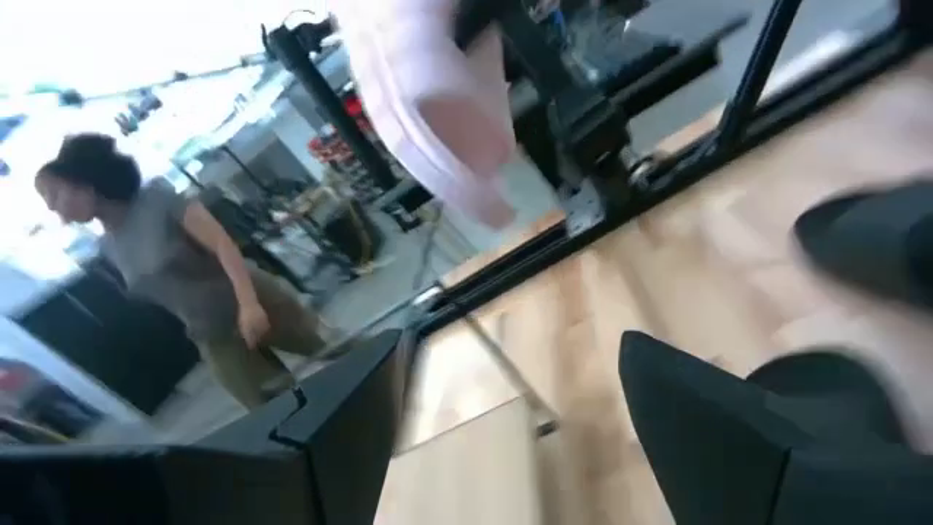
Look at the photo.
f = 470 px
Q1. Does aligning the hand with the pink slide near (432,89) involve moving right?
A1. No

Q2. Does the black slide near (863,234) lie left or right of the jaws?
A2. Right

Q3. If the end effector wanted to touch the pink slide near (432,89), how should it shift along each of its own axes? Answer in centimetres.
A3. 2.8cm left / 5.8cm up / 13.1cm forward

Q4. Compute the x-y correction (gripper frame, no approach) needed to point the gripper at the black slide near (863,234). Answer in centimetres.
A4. 25.4cm right / 3.1cm down

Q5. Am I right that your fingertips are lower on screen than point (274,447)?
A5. No

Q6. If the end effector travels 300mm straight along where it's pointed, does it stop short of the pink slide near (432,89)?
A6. No

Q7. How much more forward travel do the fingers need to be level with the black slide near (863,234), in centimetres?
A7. Around 20.8cm

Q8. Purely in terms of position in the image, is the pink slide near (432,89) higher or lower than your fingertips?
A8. Higher

